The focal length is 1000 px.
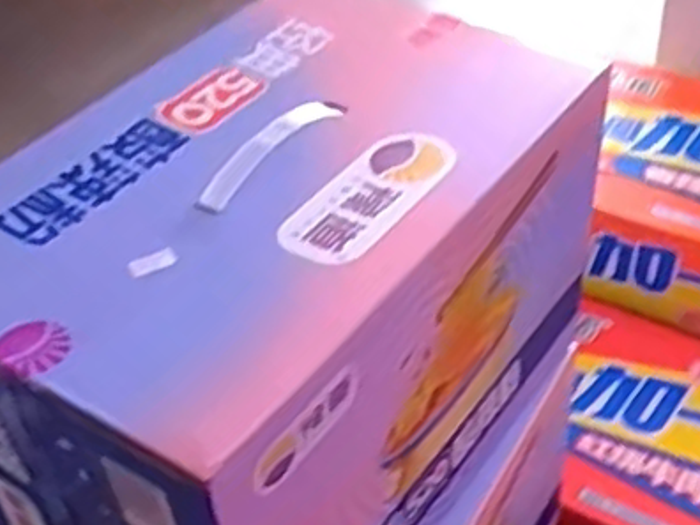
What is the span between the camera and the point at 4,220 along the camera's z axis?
1.782 ft

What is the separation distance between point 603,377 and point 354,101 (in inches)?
25.05

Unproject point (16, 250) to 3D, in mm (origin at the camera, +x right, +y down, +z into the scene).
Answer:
(-169, -6, 536)

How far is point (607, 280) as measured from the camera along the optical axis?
1.218 m

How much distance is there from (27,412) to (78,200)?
123 millimetres

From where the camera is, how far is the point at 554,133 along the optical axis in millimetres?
581

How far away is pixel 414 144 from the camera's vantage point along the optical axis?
0.564 metres

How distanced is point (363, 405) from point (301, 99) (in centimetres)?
20.2

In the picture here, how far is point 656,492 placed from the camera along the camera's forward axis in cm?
102.2

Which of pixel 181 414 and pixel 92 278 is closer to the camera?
pixel 181 414

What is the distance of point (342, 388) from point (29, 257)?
17.9 cm

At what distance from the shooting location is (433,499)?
0.645 m

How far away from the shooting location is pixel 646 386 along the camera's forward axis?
111.6 cm

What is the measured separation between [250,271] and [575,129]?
0.231 m

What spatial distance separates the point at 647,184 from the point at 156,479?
92.3cm

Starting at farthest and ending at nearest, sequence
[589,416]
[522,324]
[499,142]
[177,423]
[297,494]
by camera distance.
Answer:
[589,416] > [522,324] > [499,142] > [297,494] > [177,423]

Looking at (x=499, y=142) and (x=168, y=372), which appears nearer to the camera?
(x=168, y=372)

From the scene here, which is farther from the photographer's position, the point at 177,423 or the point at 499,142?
the point at 499,142

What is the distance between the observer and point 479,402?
0.651 meters

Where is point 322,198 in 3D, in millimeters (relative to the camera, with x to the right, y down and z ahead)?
(-14, -33, 531)

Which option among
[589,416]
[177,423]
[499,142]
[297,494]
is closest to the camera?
[177,423]

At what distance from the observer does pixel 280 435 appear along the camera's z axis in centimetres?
44.1

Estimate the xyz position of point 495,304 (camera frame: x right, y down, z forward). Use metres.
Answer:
(0.090, 0.026, 0.609)
